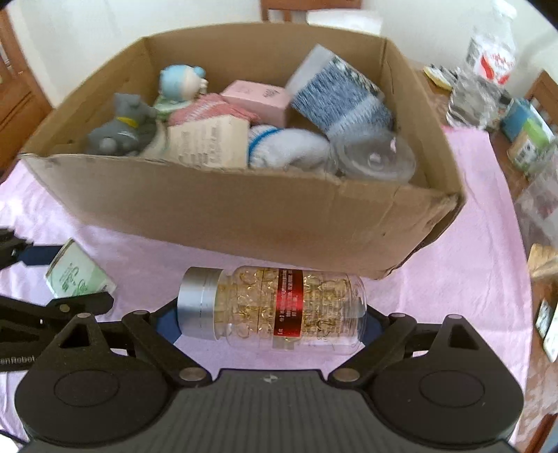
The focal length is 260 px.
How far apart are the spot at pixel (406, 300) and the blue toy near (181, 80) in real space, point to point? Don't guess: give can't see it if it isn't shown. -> The distance is about 31.3 cm.
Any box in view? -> Yes
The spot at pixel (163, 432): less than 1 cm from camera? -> No
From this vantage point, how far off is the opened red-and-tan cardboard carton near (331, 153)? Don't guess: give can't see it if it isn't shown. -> can't see it
